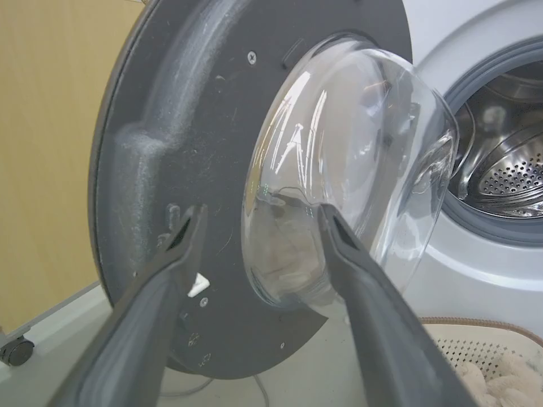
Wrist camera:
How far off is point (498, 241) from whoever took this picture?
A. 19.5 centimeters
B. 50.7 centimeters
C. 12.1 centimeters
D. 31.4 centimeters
B

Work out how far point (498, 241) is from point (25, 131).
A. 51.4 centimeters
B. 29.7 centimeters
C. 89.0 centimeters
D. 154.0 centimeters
C

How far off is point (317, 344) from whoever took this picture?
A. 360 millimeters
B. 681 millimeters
B

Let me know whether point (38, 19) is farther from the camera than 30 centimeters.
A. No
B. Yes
B

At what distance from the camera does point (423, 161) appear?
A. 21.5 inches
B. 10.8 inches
B

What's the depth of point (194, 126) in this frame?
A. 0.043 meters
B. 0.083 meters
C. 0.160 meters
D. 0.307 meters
C

